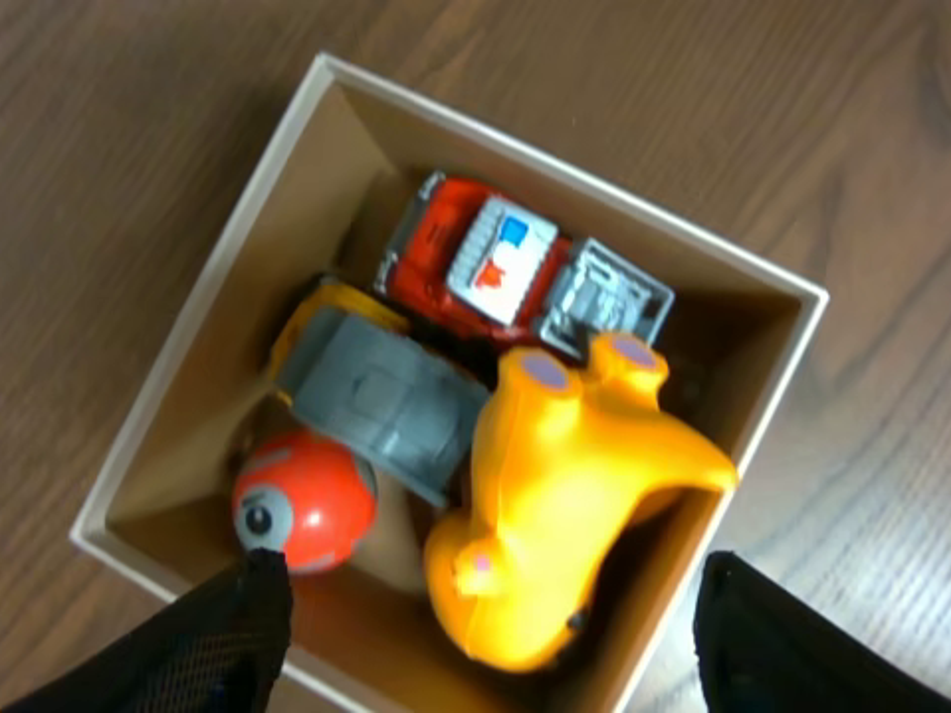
- side-to-side offset of the yellow duck-like toy at x=567, y=486 from fingertips
A rough figure will do.
- 26 mm right.
- side-to-side offset of the eye at x=258, y=519 from fingertips
A rough figure will do.
- 81 mm left.
